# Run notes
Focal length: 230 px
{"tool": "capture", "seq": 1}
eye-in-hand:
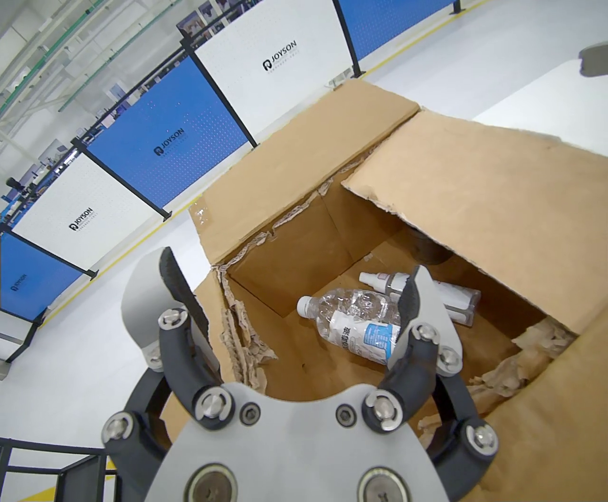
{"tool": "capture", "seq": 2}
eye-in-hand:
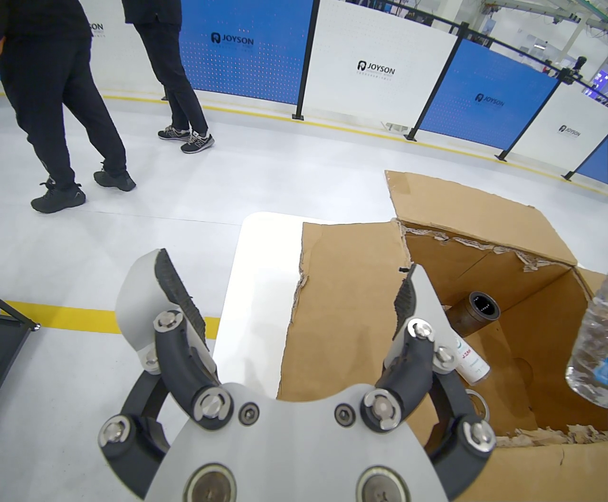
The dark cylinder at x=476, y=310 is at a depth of 0.3 m.
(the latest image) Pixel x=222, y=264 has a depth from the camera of 1.2 m.
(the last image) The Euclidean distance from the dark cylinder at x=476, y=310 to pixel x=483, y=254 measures 0.1 m.
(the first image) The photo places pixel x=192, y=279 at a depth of 1.7 m.
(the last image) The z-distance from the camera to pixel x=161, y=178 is 1.5 m.
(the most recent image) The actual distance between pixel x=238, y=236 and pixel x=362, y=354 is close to 1.2 m.
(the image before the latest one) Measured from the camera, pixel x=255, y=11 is 1.9 m away.
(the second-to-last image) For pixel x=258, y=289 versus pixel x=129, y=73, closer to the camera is pixel x=258, y=289.
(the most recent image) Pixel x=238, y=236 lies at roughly 1.3 m from the camera.
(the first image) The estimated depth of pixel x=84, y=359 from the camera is 1.8 m.
